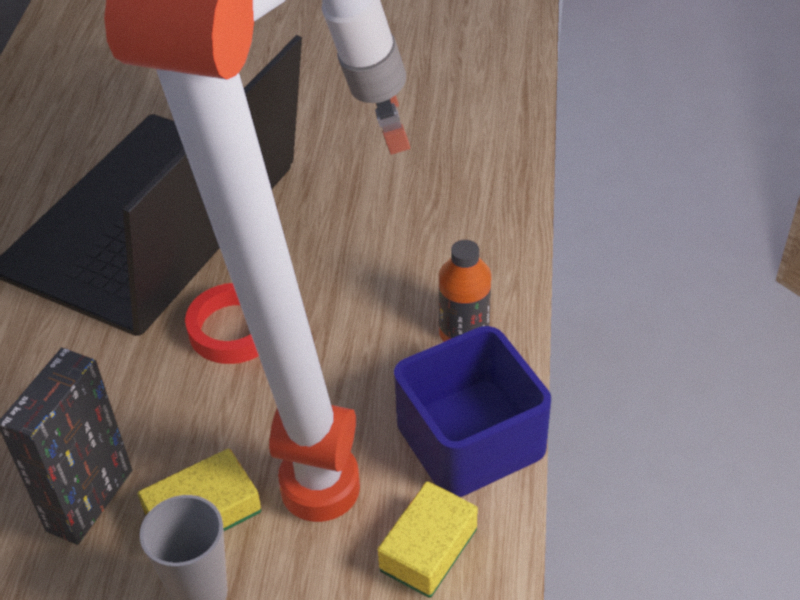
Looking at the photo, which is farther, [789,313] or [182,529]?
[789,313]

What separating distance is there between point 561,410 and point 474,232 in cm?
104.4

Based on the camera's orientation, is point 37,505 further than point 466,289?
No

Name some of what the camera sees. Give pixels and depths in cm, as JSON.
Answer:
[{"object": "box", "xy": [67, 445], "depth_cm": 111.0}, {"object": "cup", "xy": [184, 541], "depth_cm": 112.3}]

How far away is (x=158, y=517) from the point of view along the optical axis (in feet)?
3.557

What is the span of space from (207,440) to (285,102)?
0.427 m

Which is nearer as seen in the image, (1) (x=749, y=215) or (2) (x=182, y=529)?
(2) (x=182, y=529)

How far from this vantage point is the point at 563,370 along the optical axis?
2509 millimetres

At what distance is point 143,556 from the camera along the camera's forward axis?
117.2cm

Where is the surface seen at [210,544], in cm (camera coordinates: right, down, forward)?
(-17.7, 22.8, 112.3)

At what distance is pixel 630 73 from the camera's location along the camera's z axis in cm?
319.9

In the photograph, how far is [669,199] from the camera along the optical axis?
2.858 meters

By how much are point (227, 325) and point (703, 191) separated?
5.845 feet

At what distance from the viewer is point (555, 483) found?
7.605 ft

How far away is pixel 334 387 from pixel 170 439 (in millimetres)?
183

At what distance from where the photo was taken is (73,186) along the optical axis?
5.023ft

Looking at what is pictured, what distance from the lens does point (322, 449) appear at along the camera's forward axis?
1116mm

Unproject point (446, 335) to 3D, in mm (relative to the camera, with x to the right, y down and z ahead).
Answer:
(52, 39, 1335)
